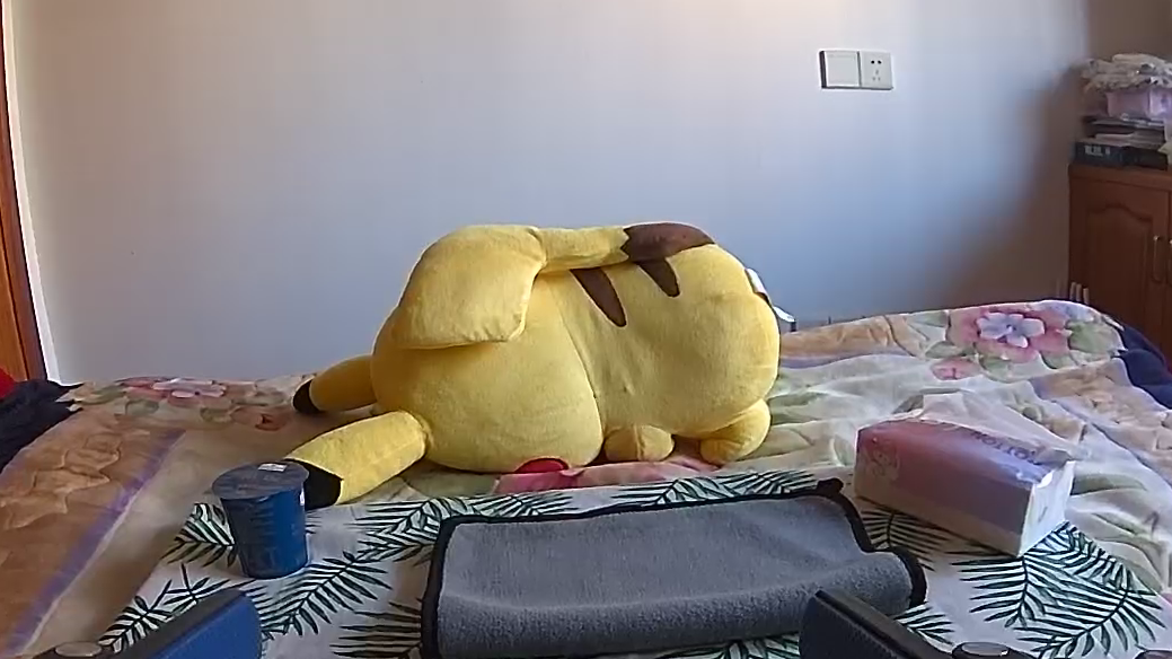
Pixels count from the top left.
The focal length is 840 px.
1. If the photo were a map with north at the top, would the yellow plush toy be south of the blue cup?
No
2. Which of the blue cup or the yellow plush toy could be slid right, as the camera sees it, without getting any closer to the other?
The yellow plush toy
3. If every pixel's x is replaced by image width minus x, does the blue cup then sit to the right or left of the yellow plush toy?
Right
